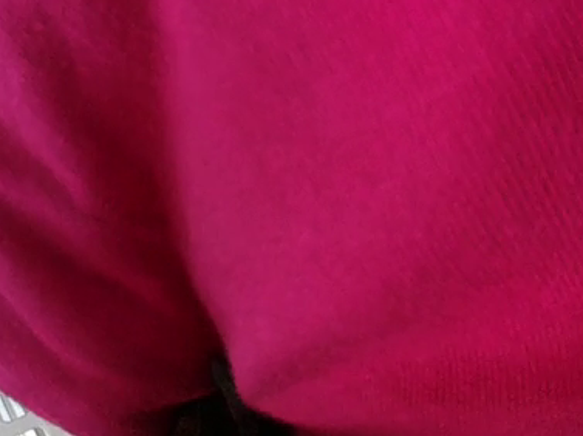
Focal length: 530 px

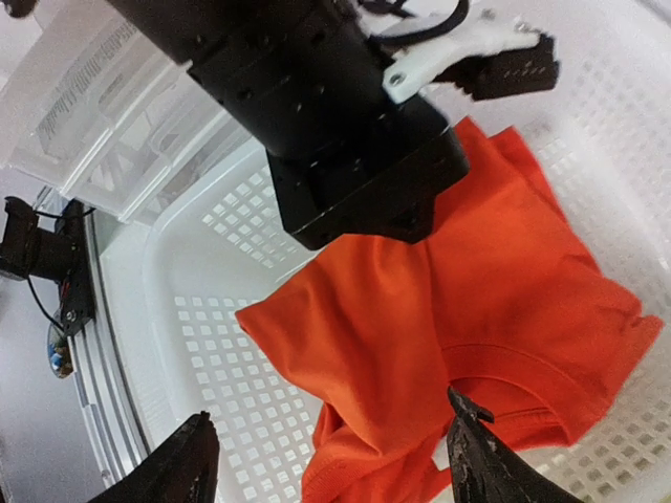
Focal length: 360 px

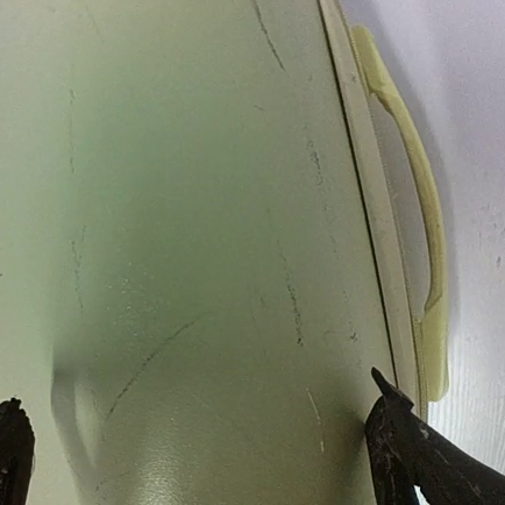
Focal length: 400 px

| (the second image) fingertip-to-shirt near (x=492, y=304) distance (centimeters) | 13 |
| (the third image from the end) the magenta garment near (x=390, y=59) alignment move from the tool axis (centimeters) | 1 to the right, then 8 up |
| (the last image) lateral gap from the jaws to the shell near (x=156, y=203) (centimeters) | 1 to the left |
